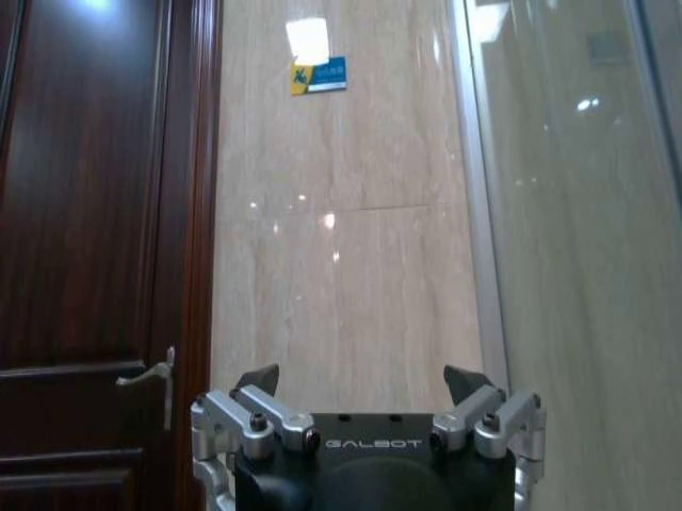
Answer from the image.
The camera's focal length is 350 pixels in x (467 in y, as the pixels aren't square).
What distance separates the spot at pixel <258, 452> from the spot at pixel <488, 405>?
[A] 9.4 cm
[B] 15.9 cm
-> A
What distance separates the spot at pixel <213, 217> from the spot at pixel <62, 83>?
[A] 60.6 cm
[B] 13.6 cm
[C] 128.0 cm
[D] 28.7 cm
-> A
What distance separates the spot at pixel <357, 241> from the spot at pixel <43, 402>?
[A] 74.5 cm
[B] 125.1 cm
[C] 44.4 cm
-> A
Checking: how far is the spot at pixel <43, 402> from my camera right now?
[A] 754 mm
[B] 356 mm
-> A
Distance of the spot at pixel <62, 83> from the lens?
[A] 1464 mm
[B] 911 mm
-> B
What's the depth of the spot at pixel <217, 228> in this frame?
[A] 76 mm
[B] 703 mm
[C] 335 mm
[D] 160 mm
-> B
